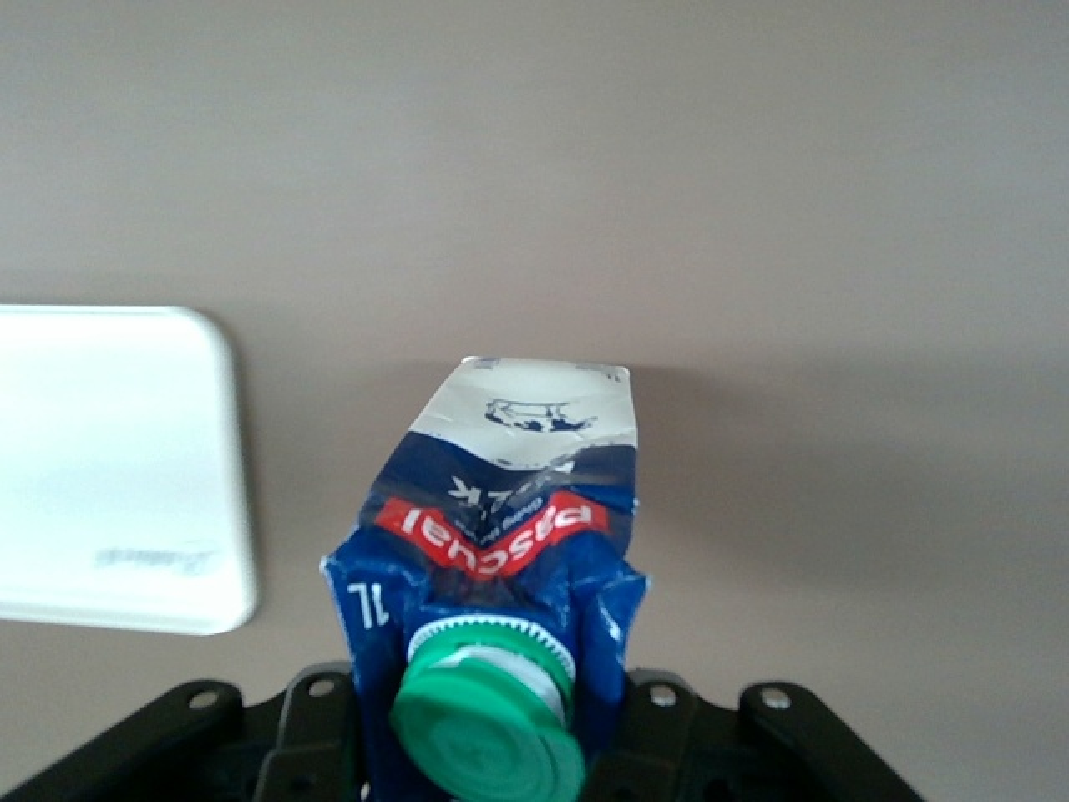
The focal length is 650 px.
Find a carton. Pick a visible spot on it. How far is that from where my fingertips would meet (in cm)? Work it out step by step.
Where the fingertips would meet: pixel (496, 639), depth ≈ 16.4 cm
Carton: pixel (501, 518), depth ≈ 13.9 cm
Forward = object depth - fingertip depth = 13.9 - 16.4 = -2.5 cm
Right of the fingertips ≈ 0.3 cm
Down from the fingertips ≈ -3.5 cm
Total distance = √(forward² + right² + down²) = √((-2.5)² + 0.3² + (-3.5)²) = 4.3 cm
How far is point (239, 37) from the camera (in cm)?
34.8
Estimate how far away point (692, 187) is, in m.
0.337
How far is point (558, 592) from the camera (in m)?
0.111
